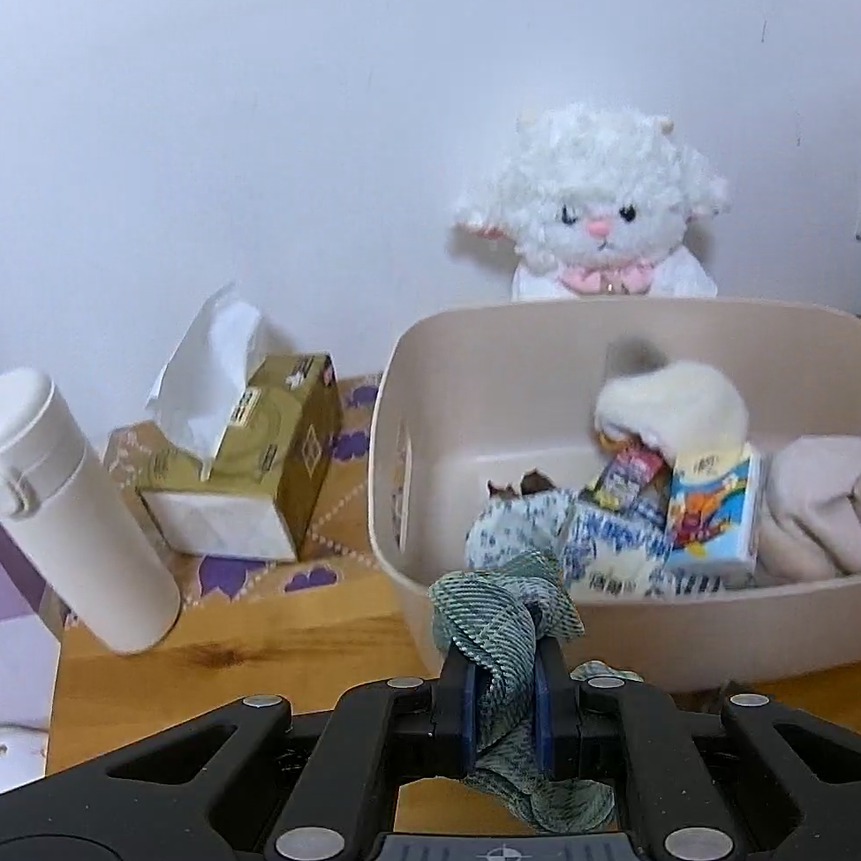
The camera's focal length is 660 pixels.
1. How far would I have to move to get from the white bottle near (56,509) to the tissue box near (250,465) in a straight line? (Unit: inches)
4.9 in or so.
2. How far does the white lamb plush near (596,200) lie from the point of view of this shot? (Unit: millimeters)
Looks like 353 mm.
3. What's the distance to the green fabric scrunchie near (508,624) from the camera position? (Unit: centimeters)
Somewhere near 13.2 cm.
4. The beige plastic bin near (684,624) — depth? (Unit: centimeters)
Estimated at 25.4 cm.
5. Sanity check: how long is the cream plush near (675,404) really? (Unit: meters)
0.094 m end to end.
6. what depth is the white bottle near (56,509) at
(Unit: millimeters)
262 mm or so.
